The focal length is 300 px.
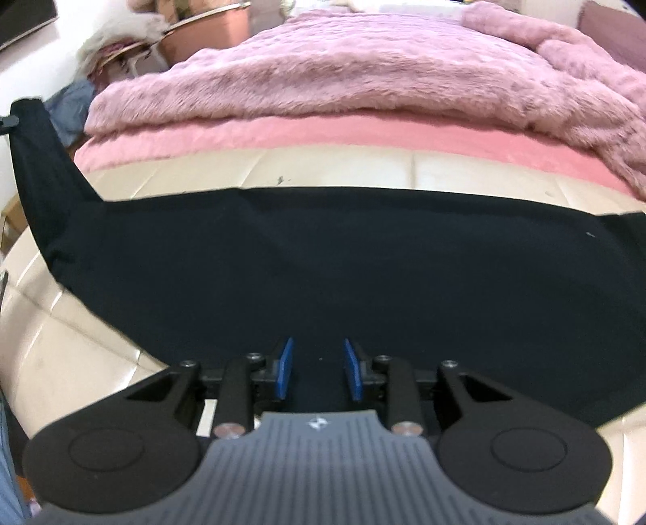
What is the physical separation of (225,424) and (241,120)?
1.653 feet

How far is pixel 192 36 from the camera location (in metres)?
1.36

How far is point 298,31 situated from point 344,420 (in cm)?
149.0

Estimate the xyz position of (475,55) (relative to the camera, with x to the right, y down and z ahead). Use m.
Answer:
(0.263, -0.370, 0.364)

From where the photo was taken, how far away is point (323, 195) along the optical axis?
292 mm

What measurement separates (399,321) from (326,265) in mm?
72

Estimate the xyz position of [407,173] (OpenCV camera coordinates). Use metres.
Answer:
(0.098, -0.112, 0.321)

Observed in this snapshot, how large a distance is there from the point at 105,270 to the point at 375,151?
35.6 centimetres

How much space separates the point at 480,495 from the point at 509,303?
187 millimetres

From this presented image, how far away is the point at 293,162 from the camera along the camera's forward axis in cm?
36.6

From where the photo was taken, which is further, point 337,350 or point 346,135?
point 346,135

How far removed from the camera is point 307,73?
1.296 feet

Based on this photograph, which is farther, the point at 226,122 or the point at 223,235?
the point at 226,122

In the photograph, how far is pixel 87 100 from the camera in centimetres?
94.9

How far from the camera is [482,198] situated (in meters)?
0.26

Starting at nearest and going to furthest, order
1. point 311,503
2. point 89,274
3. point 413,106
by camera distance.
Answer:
1. point 311,503
2. point 89,274
3. point 413,106

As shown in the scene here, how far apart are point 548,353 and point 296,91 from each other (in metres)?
0.46

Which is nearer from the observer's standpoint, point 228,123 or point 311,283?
point 311,283

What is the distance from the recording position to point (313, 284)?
219 mm

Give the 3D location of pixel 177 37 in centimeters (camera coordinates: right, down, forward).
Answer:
(-93.7, -153.8, 136.2)

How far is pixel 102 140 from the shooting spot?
56.1cm

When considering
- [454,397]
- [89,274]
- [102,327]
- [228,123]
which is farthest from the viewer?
[228,123]

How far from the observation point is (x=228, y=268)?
246 millimetres
